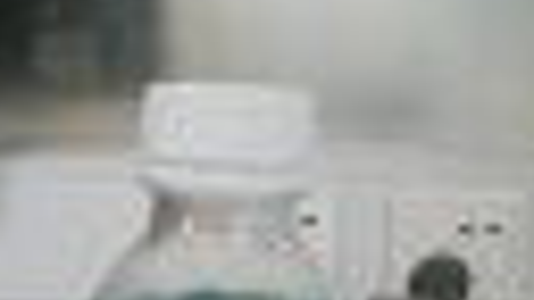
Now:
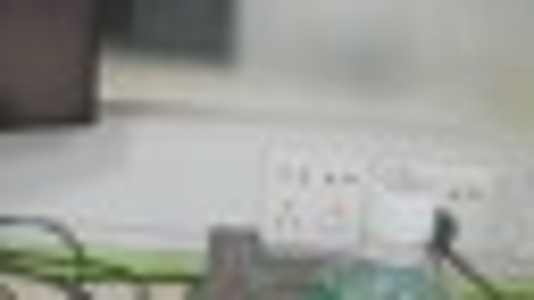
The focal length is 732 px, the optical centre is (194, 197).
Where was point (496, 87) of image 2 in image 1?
[511, 77]
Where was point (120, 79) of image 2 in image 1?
[3, 110]
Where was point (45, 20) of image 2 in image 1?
out of view
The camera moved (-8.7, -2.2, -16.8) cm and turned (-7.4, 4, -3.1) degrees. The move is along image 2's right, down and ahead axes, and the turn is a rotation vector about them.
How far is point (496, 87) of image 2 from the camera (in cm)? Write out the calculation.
In image 1: (511, 77)
Lens distortion: too large to triangulate
Depth by eye ≈ 57.4 cm
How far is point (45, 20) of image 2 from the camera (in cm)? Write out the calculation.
In image 1: out of view, so can't triangulate
Depth by eye ≈ 50.4 cm
